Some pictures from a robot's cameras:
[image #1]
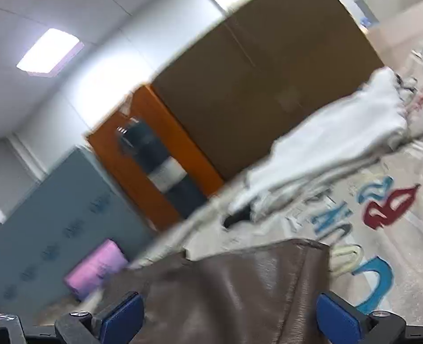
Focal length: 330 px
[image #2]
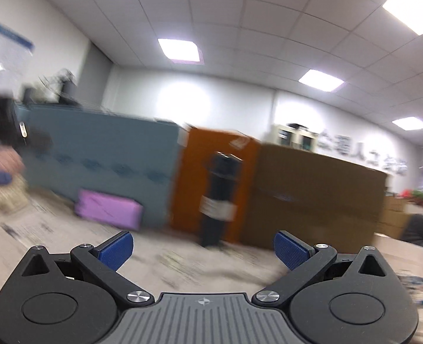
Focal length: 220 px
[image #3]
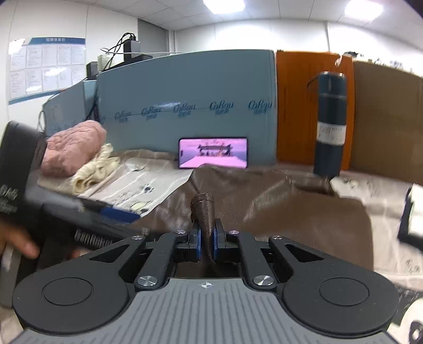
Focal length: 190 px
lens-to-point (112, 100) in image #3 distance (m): 0.454
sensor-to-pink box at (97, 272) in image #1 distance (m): 0.670
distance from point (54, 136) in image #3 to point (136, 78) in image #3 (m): 0.266
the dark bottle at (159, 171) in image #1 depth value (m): 0.619
